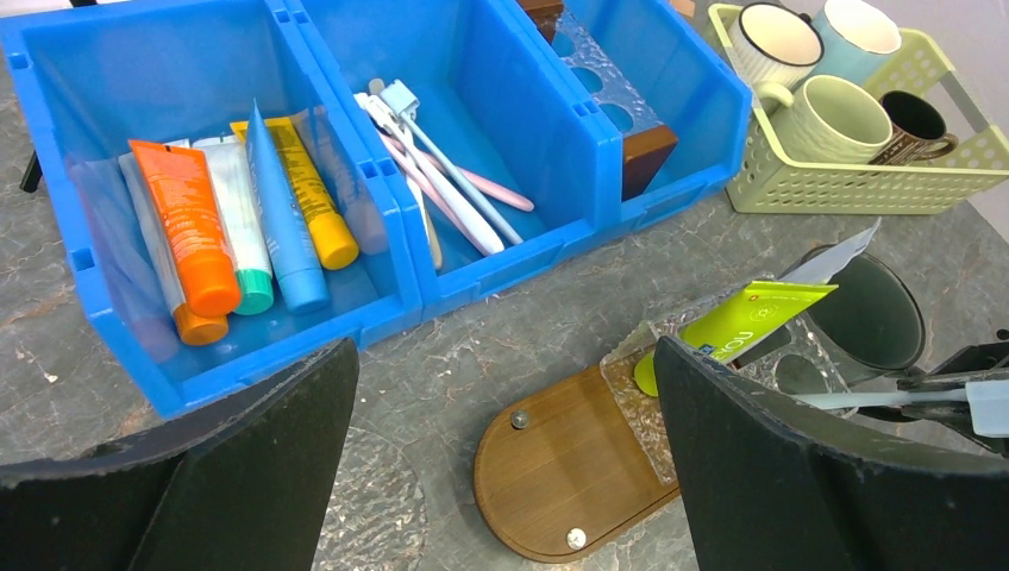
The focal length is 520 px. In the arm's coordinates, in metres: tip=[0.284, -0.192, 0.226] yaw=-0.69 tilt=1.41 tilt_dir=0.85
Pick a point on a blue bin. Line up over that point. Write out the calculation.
Blue bin: pixel (135, 70)
Where the gripper would land: (440, 478)
Gap right in the image: about -0.220 m
Gap up in the image: about 0.228 m
Image right, in the arm's axes = (cos(yaw), sin(yaw)) = (cos(-0.69), sin(-0.69)) = (0.771, -0.637)
Image up, in the arm's axes = (-sin(yaw), cos(yaw)) = (0.637, 0.771)
Move = gap right * image right + gap up * image up = -0.220 * (0.771, -0.637) + 0.228 * (0.637, 0.771) = (-0.024, 0.316) m
Target = tip + move = (0.284, -0.192) + (-0.024, 0.316) = (0.260, 0.124) m
Length of the move = sqrt((-0.024)^2 + 0.316^2) = 0.317 m
Lined up before moving (within 0.02 m)? 0.317 >= 0.02, so no
